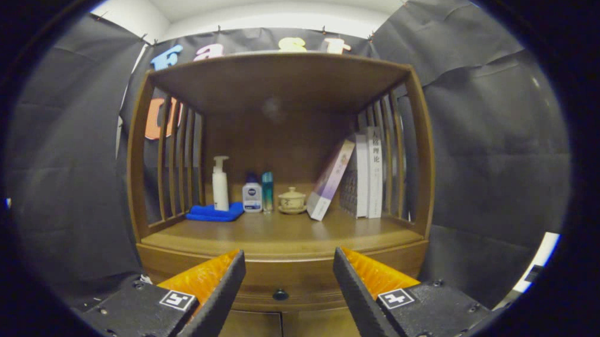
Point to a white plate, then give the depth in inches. Not visible.
Does this frame include the white pump bottle? Reply YES or NO. YES.
Say which is nearer to the lens: the cream lidded ceramic cup or the point at (425,83). cream lidded ceramic cup
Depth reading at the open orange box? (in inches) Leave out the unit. Not visible.
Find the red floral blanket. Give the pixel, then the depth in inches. Can't see any red floral blanket.
Work out how far the point at (299,162) is from the point at (218,78). (in inches) Leave out the unit. 15.0
Where in the image can you see the folded blue cloth? (213,213)
Locate a closed drawer and estimate the distance from the camera (inches). (281,285), 9.5 inches
